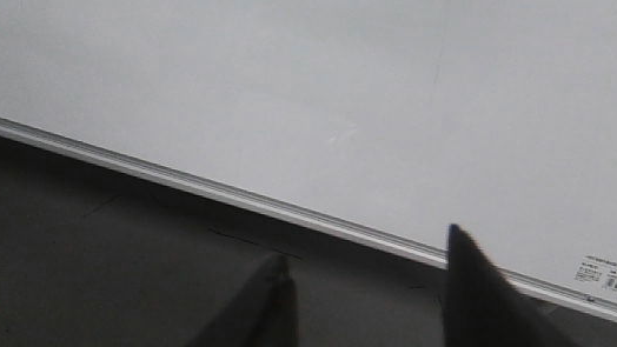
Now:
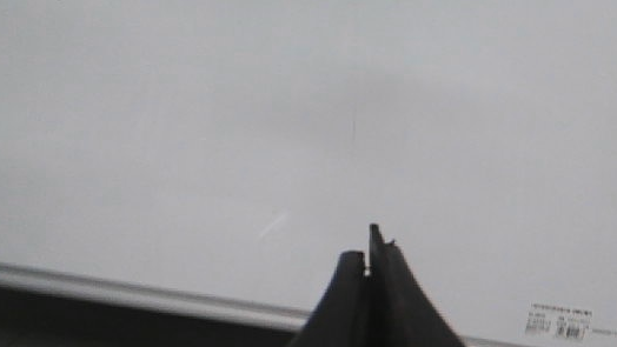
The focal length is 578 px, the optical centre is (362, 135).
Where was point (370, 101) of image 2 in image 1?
[455, 48]
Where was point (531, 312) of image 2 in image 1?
[584, 262]
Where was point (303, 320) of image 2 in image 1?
[367, 238]
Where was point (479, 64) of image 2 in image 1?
[573, 22]
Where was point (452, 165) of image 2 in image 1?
[529, 118]
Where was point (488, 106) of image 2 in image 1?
[574, 66]
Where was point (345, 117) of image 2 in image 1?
[429, 60]
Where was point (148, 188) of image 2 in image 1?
[240, 105]
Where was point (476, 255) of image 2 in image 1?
[538, 204]
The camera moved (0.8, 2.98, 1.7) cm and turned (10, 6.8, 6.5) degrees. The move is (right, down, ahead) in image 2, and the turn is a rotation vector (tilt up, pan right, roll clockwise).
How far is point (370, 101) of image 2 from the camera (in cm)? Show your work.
Same point in image 1: (455, 48)
Lens distortion: small
Without the rotation = (455, 48) rotated by (-10, -6.8, -6.5) degrees = (380, 144)
Parallax in y = 144 - 101 = 43 px
Pixels from centre = 144 - 135 = 9 px
Depth = (focal length * move down - pixels from centre * move ahead) / parallax = (578 * 2.98 - 9 * 1.7) / 43 = (1722.44 - 15.3) / 43 = 1707.14 / 43 = 39.7 cm
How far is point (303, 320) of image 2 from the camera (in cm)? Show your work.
Same point in image 1: (367, 238)
Lens distortion: small
Without the rotation = (367, 238) rotated by (-10, -6.8, -6.5) degrees = (315, 350)
Parallax in y = 350 - 320 = 30 px
Pixels from centre = 350 - 135 = 215 px
Depth = (focal length * move down - pixels from centre * move ahead) / parallax = (578 * 2.98 - 215 * 1.7) / 30 = (1722.44 - 365.5) / 30 = 1356.94 / 30 = 45.2 cm
